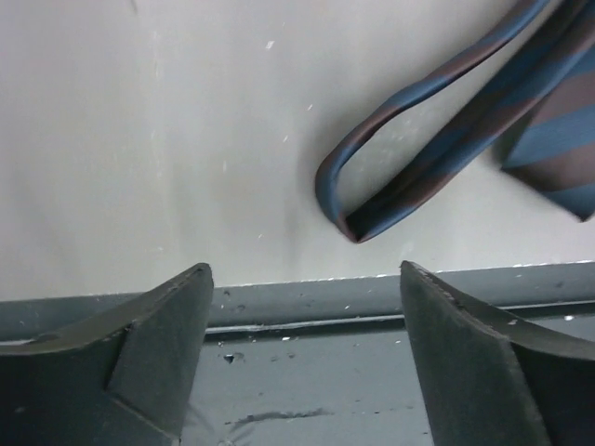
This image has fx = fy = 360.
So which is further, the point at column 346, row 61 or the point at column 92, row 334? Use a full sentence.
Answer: Measured from the camera, the farther of the point at column 346, row 61 and the point at column 92, row 334 is the point at column 346, row 61.
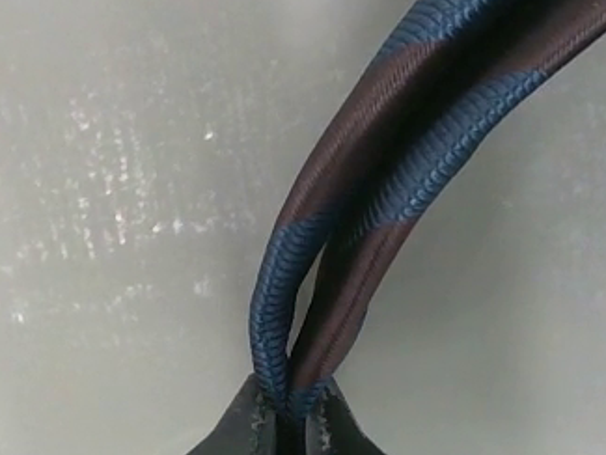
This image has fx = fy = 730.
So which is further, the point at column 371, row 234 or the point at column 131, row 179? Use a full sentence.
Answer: Measured from the camera, the farther of the point at column 371, row 234 and the point at column 131, row 179 is the point at column 131, row 179.
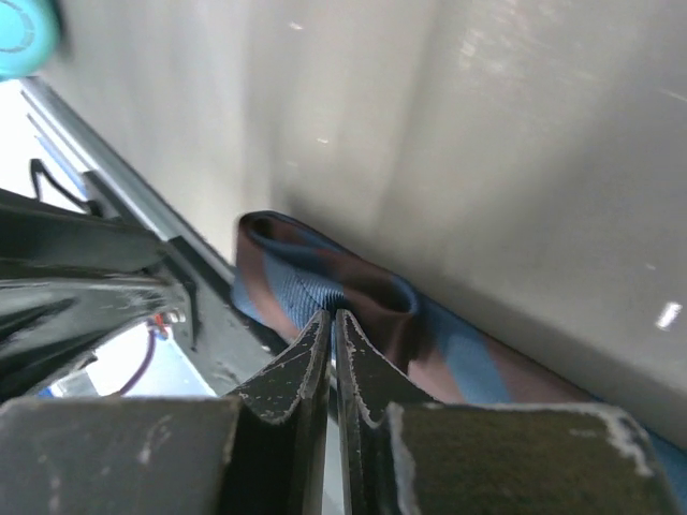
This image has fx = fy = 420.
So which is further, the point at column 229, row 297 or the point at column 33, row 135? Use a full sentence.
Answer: Measured from the camera, the farther of the point at column 229, row 297 and the point at column 33, row 135 is the point at column 33, row 135.
